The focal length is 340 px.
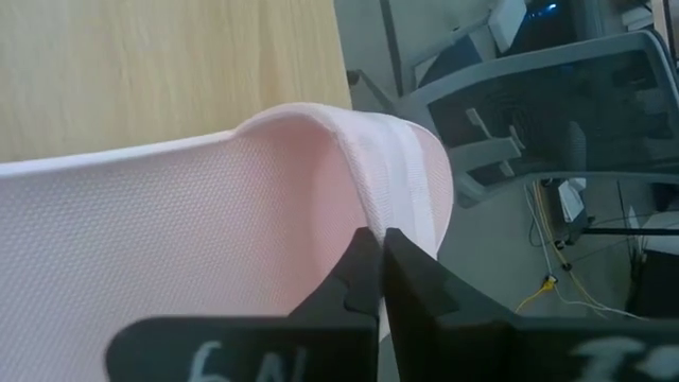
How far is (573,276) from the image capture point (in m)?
2.971

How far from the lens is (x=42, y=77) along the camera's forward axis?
11.9cm

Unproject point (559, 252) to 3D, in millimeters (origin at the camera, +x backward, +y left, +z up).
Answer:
(-2844, -1862, -538)

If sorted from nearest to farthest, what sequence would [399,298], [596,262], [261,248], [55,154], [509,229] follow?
1. [399,298]
2. [55,154]
3. [261,248]
4. [509,229]
5. [596,262]

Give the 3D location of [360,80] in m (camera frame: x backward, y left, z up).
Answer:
(-1.531, -0.100, 0.482)

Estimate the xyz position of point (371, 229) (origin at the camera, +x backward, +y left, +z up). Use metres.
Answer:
(-0.101, -0.010, -0.012)

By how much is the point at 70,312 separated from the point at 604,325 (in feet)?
0.481

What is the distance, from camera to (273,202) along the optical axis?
6.04 inches

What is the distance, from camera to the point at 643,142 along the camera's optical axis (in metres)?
0.827

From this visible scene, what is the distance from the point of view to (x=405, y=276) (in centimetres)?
7.1

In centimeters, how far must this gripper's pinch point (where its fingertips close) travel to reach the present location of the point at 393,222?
1.5

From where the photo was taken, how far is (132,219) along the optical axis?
0.124 meters

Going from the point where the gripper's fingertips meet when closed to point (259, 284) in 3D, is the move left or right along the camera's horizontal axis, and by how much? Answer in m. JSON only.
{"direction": "left", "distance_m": 0.046}

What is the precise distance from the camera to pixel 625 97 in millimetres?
766

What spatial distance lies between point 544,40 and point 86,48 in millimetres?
2689

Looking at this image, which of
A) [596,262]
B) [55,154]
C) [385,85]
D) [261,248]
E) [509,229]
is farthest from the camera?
[596,262]

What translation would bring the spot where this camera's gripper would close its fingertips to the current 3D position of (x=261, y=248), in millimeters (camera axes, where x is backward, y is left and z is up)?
(-44, 45, -9)

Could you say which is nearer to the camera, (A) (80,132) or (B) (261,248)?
(A) (80,132)

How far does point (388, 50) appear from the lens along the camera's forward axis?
1.755 metres

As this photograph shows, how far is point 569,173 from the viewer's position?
1.085m

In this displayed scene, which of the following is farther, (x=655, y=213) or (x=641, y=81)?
(x=655, y=213)

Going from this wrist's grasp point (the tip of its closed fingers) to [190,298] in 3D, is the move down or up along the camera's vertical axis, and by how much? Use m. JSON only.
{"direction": "down", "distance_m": 0.027}

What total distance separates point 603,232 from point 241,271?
3607 mm

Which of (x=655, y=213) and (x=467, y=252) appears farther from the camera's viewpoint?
(x=655, y=213)

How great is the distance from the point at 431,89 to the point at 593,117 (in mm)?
432

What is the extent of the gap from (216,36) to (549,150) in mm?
1125

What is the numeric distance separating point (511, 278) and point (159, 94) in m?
2.664
